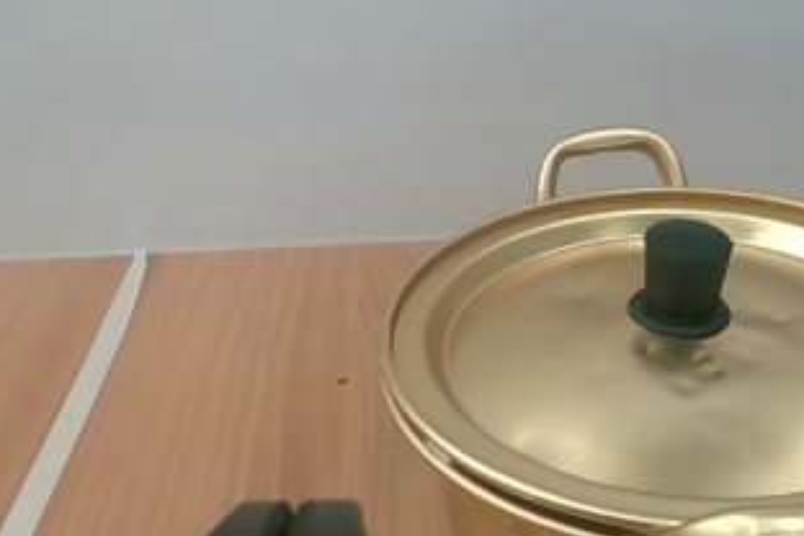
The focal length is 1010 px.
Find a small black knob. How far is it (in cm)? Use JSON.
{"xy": [689, 253], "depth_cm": 26.6}
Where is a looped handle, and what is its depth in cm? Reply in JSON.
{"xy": [614, 137], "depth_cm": 36.1}
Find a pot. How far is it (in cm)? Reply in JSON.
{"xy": [694, 408], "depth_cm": 25.3}
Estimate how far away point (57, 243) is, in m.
0.498
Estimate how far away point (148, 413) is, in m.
0.388
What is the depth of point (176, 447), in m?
0.369
